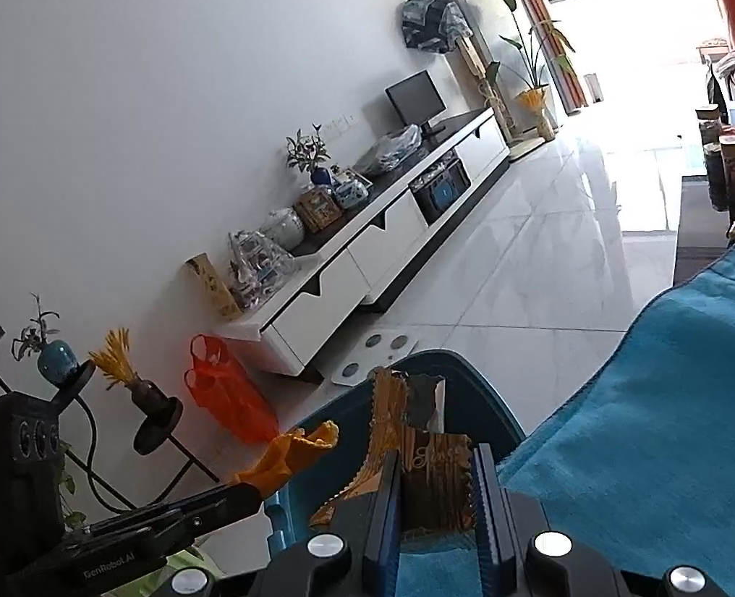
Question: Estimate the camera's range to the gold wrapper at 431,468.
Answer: About 0.11 m

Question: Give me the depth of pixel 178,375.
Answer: About 1.65 m

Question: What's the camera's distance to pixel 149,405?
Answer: About 1.37 m

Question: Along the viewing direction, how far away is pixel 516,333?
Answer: About 1.44 m

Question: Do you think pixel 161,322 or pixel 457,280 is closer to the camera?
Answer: Pixel 161,322

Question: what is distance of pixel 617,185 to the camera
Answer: About 1.95 m

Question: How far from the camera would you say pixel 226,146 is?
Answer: About 1.84 m

